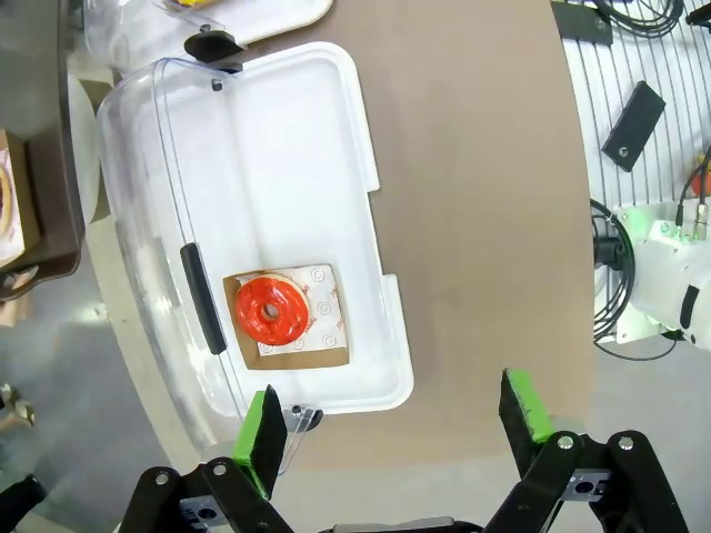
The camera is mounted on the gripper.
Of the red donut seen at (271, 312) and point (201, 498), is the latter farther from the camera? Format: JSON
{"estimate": false}
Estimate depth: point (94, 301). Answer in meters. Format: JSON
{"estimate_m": 1.68}
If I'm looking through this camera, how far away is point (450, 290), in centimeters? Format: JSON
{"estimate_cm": 48}
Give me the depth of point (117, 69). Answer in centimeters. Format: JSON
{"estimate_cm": 44}
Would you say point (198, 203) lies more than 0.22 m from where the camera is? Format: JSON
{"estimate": true}
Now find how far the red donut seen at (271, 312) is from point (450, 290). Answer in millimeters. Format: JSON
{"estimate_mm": 221}
